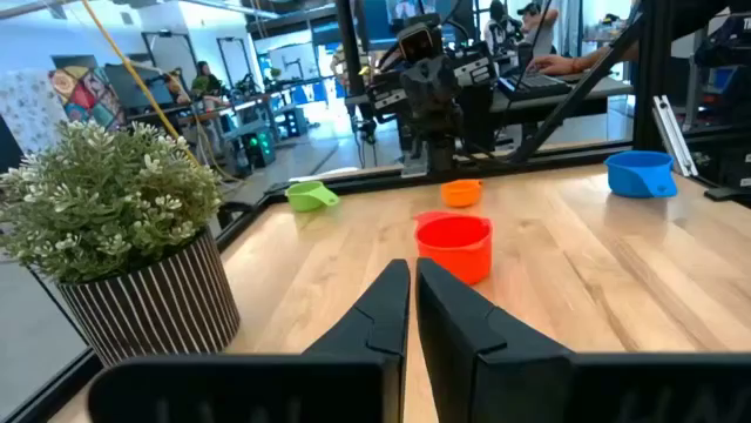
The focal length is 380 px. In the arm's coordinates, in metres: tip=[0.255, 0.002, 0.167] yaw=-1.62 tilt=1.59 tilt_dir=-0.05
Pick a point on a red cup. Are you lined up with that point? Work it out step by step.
Red cup: at (452, 235)
Going straight down, the gripper lands: below the picture
Offset right in the picture ~ 0.057 m
Offset up in the picture ~ 0.331 m
Picture right, in the arm's axes = (cos(yaw), sin(yaw)) = (cos(-1.62), sin(-1.62)) = (-0.049, -0.999)
Picture up, in the arm's axes = (-sin(yaw), cos(yaw)) = (0.999, -0.049)
Move = offset right * picture right + offset up * picture up = 0.057 * (-0.049, -0.999) + 0.331 * (0.999, -0.049) = (0.328, -0.073) m
Goal = tip + move = (0.255, 0.002) + (0.328, -0.073) = (0.583, -0.071) m
Distance to move = sqrt(0.328**2 + (-0.073)**2) = 0.336 m
Lined up (within 0.02 m)? 0.336 >= 0.02, so no
